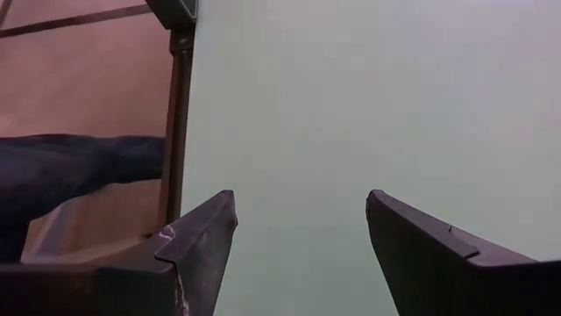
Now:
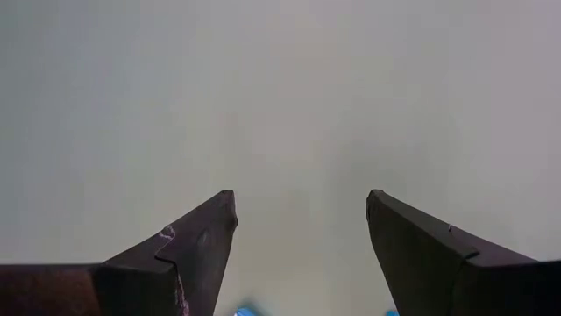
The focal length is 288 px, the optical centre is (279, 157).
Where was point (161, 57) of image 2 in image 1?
[415, 33]
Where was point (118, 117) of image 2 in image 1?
[378, 94]
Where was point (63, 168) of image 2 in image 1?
[314, 159]
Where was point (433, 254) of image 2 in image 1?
on the gripper
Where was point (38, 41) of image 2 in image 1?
[270, 39]
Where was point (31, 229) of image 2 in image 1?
[278, 242]
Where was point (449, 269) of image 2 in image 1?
on the gripper
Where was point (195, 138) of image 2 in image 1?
[484, 102]
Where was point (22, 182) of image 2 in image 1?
[260, 183]
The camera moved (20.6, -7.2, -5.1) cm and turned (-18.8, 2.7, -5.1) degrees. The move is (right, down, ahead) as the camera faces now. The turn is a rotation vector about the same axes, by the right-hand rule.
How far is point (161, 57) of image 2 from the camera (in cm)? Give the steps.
In image 1: (415, 33)
Lens distortion: small
Corrected for the turn = (415, 33) rotated by (18.8, -2.7, 5.1) degrees = (444, -81)
Disparity in x = 444 − 161 = 283 px
Pixels from centre = 444 − 279 = 165 px
Depth = (focal length × move right − pixels from centre × move ahead) / disparity = (288 × 20.6 − 165 × (-5.1)) / 283 = (5932.8 − (-841.5)) / 283 = 6774.3 / 283 = 23.9 cm
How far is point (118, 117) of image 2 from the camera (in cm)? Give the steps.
In image 1: (378, 94)
Lens distortion: small
Corrected for the turn = (378, 94) rotated by (18.8, -2.7, 5.1) degrees = (385, -4)
Disparity in x = 385 − 118 = 267 px
Pixels from centre = 385 − 279 = 106 px
Depth = (focal length × move right − pixels from centre × move ahead) / disparity = (288 × 20.6 − 106 × (-5.1)) / 267 = (5932.8 − (-540.6)) / 267 = 6473.4 / 267 = 24.2 cm
